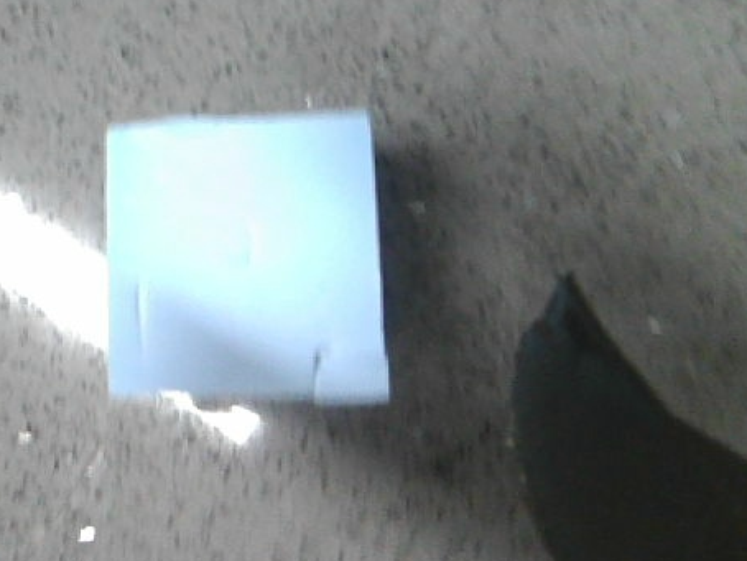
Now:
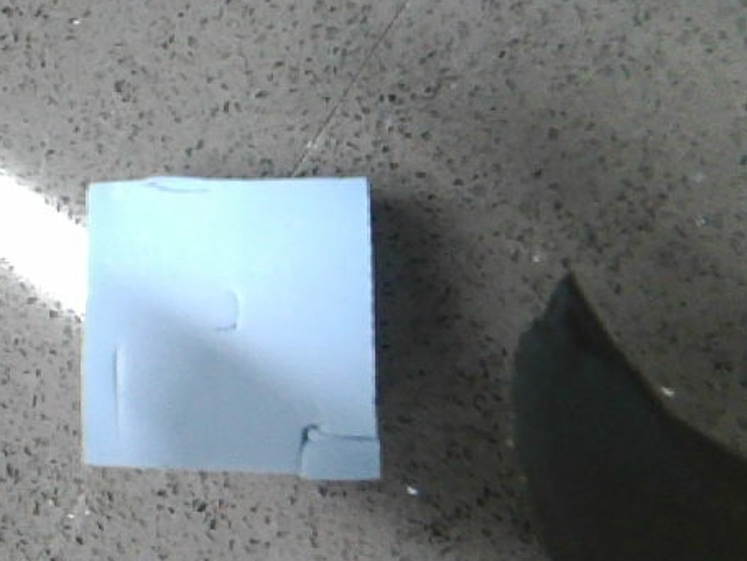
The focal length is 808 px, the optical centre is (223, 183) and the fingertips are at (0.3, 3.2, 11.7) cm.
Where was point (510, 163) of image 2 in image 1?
[499, 112]
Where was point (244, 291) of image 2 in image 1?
[256, 223]
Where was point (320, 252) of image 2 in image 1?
[325, 184]
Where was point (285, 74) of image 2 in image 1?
[283, 35]
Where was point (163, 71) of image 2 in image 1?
[167, 36]
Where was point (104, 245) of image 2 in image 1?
[123, 184]
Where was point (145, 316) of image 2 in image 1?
[164, 250]
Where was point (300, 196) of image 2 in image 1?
[306, 131]
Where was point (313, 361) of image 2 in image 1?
[324, 286]
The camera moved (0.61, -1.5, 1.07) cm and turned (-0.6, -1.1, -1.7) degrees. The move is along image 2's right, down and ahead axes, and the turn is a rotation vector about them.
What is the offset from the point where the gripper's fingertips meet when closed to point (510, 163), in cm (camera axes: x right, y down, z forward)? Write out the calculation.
Match in image 1: (499, 112)
Lens distortion: small
Without the rotation = (499, 112) rotated by (0.6, 1.1, 1.7) degrees = (519, 111)
Disparity in y = 111 - 163 = -52 px
Pixels from centre = 111 - 183 = -72 px
Depth = (focal length * move down - pixels from centre * move ahead) / disparity = (808 * (-1.5) - (-72) * 1.07) / (-52) = (-1212 - (-77.04)) / (-52) = -1134.96 / (-52) = 21.8 cm
Right of the camera = (x - centre x) * depth / focal length = (510 - 223) * 21.8 / 808 = 7.7 cm
Down from the camera = (y - centre y) * depth / focal length = (163 - 183) * 21.8 / 808 = -0.5 cm
From the fingertips = (right, down, depth) - fingertips = (7.7, -0.5, 21.8) - (0.3, 3.2, 11.7) = (7.4, -3.7, 10.1) cm
Between the fingers? no
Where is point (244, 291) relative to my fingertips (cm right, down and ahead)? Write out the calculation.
Match in image 1: (256, 223)
Lens distortion: small
Without the rotation = (256, 223) rotated by (0.6, 1.1, 1.7) degrees = (270, 216)
Disparity in y = 216 - 291 = -75 px
Pixels from centre = 216 - 183 = 33 px
Depth = (focal length * move down - pixels from centre * move ahead) / disparity = (808 * (-1.5) - 33 * 1.07) / (-75) = (-1212 - 35.31) / (-75) = -1247.31 / (-75) = 16.6 cm
Right of the camera = (x - centre x) * depth / focal length = (244 - 223) * 16.6 / 808 = 0.4 cm
Down from the camera = (y - centre y) * depth / focal length = (291 - 183) * 16.6 / 808 = 2.2 cm
From the fingertips = (right, down, depth) - fingertips = (0.4, 2.2, 16.6) - (0.3, 3.2, 11.7) = (0.1, -1.0, 4.9) cm
Between the fingers? no
